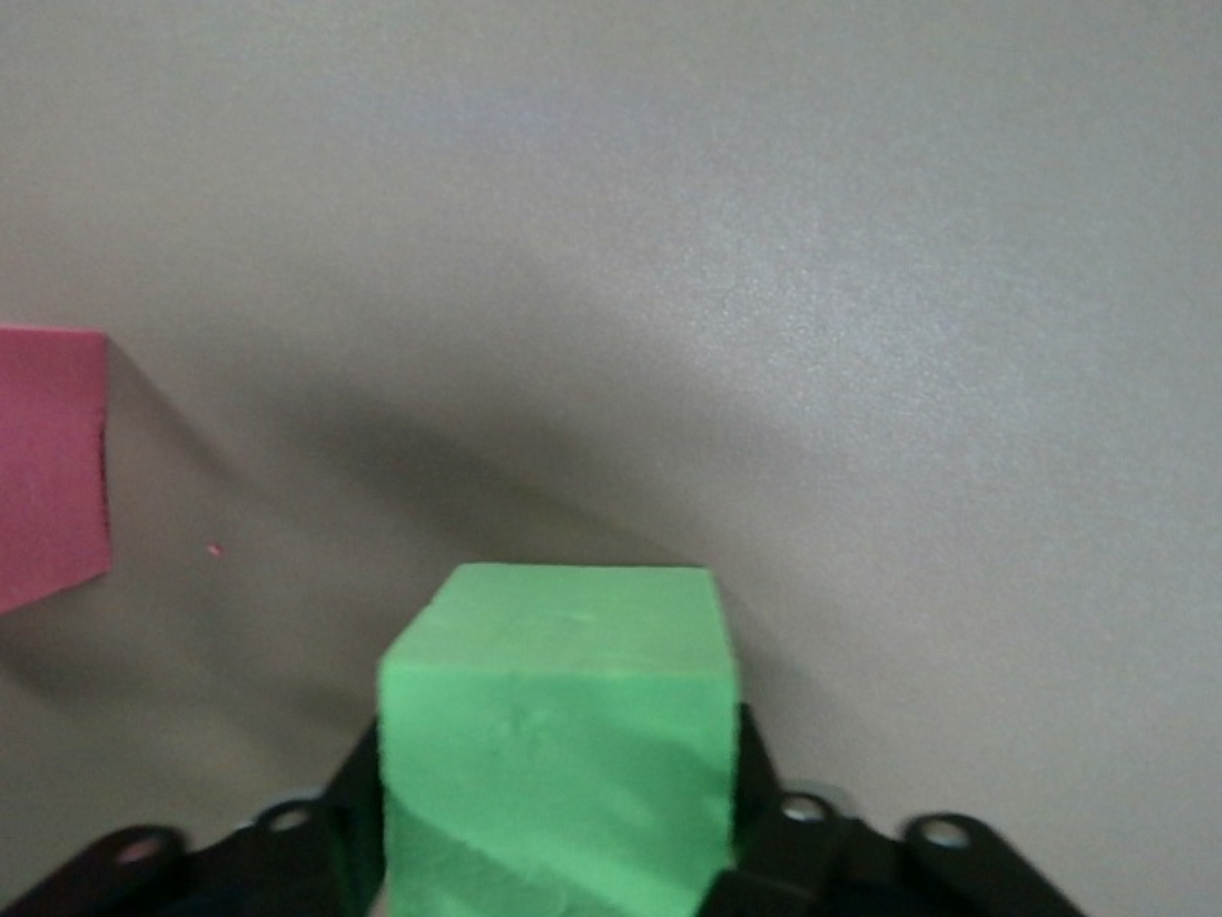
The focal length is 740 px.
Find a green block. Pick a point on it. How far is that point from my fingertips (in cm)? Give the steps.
Where the fingertips would meet: pixel (567, 730), depth ≈ 16.4 cm
Green block: pixel (558, 702), depth ≈ 11.7 cm
Ahead = object depth - fingertip depth = 11.7 - 16.4 = -4.7 cm
Right of the fingertips ≈ 0.2 cm
Down from the fingertips ≈ -2.2 cm
Straight-line distance = √(ahead² + right² + down²) = √((-4.7)² + 0.2² + (-2.2)²) = 5.2 cm
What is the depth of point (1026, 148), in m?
0.152
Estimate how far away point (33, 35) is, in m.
0.164
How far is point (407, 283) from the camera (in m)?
0.166
